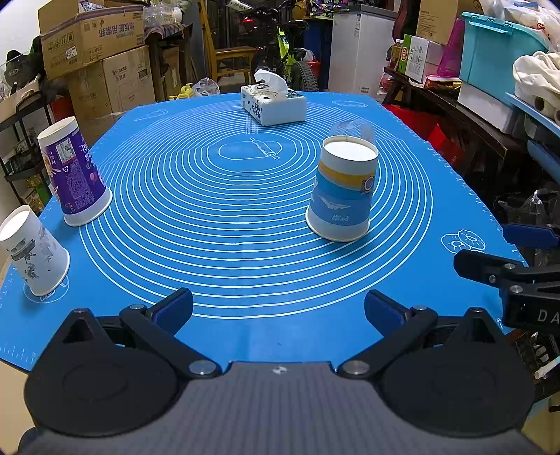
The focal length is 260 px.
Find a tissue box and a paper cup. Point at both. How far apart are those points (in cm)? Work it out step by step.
Tissue box: at (269, 106), depth ≈ 41.8 cm
Paper cup: at (337, 214), depth ≈ 23.3 cm
Difference in the image plane ≈ 21.1 cm
Depth difference = 41.8 - 23.3 = 18.5 cm
Straight-line distance = sqrt(difference in the image plane^2 + depth difference^2) = sqrt(21.1^2 + 18.5^2) = 28.1 cm
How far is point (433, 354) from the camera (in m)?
0.057
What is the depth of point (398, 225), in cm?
26.8
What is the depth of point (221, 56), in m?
1.724
